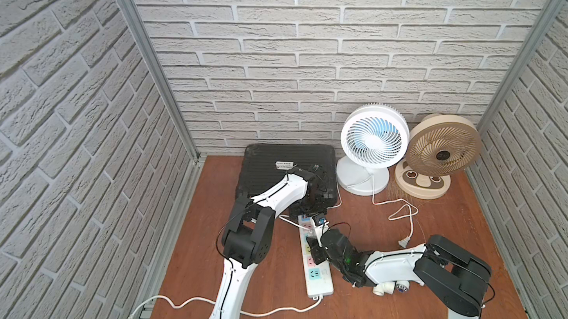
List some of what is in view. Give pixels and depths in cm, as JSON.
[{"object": "white fan cable with plug", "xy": [404, 244], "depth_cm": 94.3}, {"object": "black plastic tool case", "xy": [262, 164], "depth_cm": 108.8}, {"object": "white desk fan", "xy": [373, 143], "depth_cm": 93.8}, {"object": "beige bear desk fan", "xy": [440, 147], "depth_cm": 92.0}]
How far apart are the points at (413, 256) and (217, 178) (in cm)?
85.5
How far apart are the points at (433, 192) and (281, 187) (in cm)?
67.7
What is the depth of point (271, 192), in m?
0.661
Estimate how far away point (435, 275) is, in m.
0.497
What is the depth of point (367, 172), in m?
1.121
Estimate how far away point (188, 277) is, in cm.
89.7
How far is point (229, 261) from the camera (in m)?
0.604
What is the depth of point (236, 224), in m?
0.607
